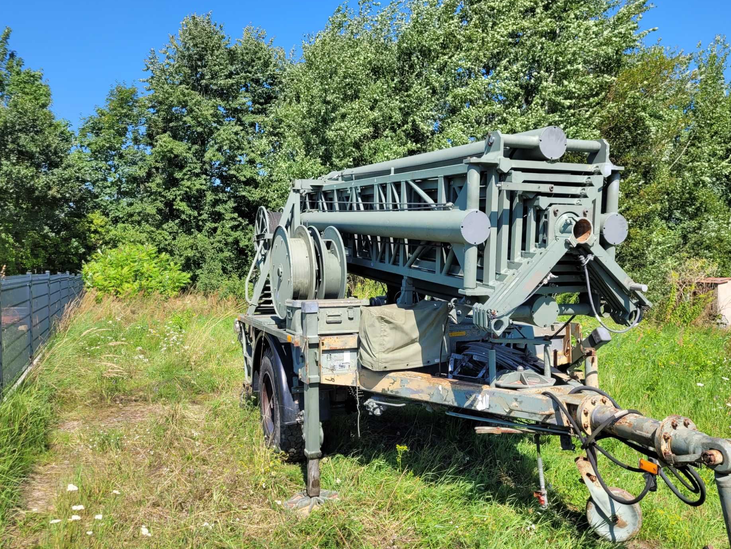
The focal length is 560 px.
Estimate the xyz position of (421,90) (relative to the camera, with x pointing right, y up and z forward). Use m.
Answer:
(1.79, 5.84, 17.69)

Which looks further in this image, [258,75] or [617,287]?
[258,75]

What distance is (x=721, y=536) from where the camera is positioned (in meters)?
4.30

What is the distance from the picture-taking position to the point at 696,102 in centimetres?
2314

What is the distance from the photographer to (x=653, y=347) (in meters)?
9.08

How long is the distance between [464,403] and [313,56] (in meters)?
17.5

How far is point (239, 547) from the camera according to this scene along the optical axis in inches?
158

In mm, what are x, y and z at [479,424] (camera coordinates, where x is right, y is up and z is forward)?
(1300, -1718, 6352)

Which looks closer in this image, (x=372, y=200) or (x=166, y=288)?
(x=372, y=200)

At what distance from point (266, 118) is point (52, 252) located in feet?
35.7

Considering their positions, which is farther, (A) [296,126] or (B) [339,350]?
(A) [296,126]

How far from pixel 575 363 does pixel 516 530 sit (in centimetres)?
142

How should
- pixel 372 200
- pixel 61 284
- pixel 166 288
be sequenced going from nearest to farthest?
pixel 372 200, pixel 61 284, pixel 166 288

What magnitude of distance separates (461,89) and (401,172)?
492 inches

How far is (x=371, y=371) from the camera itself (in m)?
4.61

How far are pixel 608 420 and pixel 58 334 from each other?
1019cm

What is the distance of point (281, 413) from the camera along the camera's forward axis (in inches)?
212

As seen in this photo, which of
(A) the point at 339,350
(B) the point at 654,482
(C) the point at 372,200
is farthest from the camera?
(C) the point at 372,200

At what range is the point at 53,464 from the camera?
18.1ft

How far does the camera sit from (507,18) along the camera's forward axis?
54.6 ft

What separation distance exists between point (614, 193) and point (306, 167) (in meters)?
14.5

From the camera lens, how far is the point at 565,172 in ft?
12.6

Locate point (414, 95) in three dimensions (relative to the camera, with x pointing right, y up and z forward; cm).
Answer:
(156, 572, 1777)
